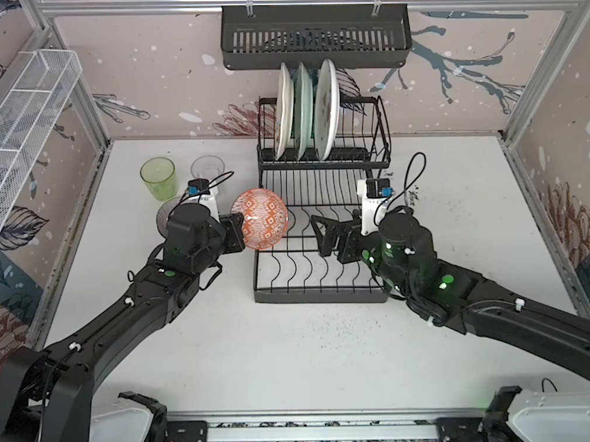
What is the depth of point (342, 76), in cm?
113.7
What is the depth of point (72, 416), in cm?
41.3
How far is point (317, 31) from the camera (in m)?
1.068
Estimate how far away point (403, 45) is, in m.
0.942
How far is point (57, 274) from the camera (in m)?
1.022
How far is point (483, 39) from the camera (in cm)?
104.5
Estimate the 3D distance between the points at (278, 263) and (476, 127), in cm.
73.6
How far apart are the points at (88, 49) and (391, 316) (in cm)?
95.1
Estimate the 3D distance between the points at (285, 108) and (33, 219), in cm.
63.6
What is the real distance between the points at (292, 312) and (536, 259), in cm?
57.9
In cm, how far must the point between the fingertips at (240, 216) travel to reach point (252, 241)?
6.0
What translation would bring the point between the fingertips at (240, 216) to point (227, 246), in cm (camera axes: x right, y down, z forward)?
-1.4, 4.4, -9.4
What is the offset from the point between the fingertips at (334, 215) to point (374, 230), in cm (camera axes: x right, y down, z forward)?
5.5, 1.6, -8.9
